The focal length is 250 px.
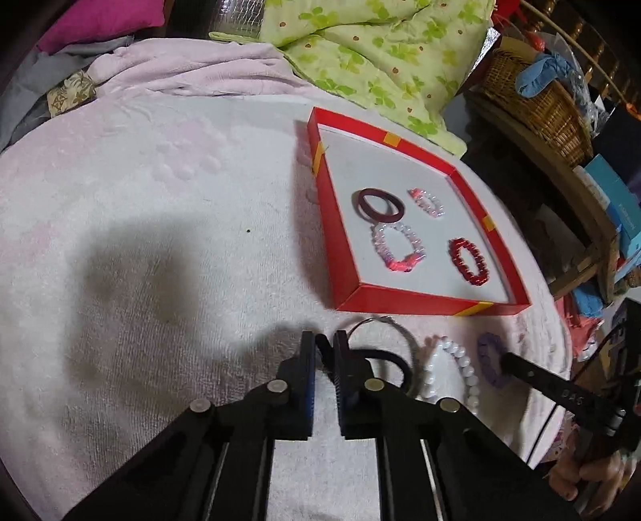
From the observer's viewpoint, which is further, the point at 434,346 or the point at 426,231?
the point at 426,231

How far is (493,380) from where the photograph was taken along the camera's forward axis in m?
0.166

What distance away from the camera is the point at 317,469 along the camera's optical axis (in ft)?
0.317

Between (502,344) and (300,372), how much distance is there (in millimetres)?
225

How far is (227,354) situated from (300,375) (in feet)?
0.153

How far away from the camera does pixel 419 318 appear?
17.1 cm

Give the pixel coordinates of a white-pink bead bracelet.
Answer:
(397,249)

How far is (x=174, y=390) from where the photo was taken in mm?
93

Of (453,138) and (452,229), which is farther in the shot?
(453,138)

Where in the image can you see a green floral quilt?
(381, 52)

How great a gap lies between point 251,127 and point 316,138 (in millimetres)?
83

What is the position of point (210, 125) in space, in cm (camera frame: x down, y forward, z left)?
(-16.2, 21.1, 11.9)

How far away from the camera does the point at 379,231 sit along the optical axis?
7.60 inches

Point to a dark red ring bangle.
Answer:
(377, 204)

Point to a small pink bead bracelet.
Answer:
(429, 202)

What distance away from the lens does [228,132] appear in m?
0.215

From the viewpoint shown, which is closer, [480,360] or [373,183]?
[480,360]

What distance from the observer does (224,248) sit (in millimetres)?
146

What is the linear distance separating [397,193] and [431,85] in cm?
72.0

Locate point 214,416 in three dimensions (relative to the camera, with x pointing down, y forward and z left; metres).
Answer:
(0.045, 0.064, 0.034)

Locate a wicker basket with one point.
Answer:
[533, 100]

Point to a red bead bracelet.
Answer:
[469,261]

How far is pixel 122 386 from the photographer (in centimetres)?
8.1
